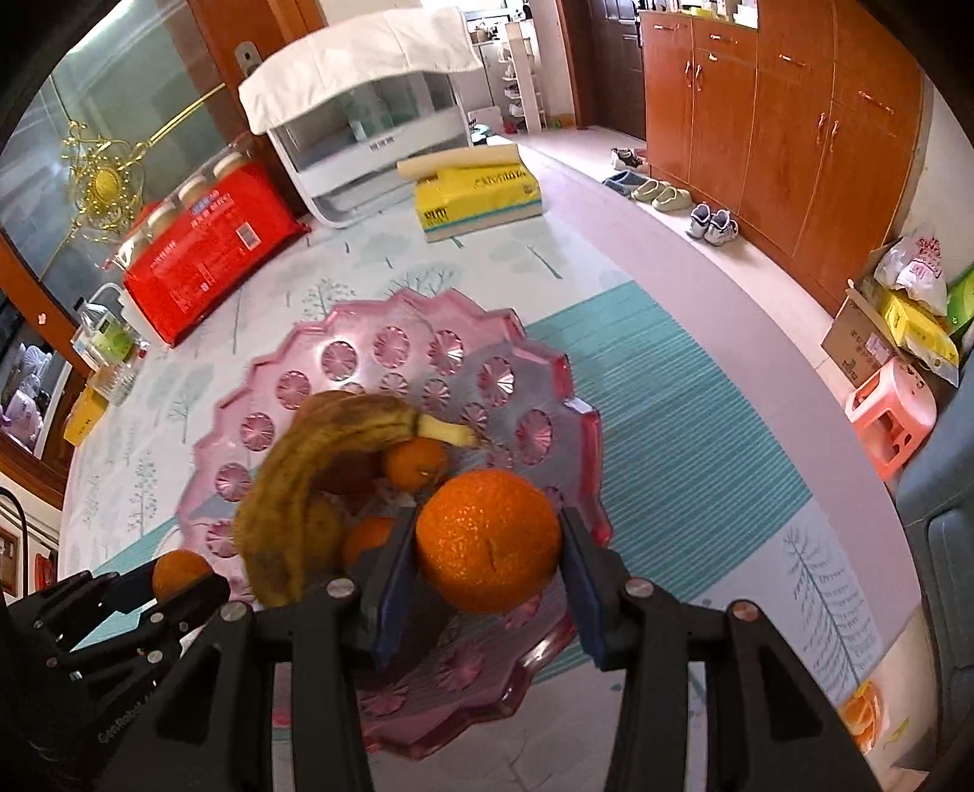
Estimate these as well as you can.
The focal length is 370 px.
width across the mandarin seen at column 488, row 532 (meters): 0.04
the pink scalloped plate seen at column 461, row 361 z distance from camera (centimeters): 23
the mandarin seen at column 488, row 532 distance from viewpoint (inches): 4
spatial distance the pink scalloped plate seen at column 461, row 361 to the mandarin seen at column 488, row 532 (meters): 0.15
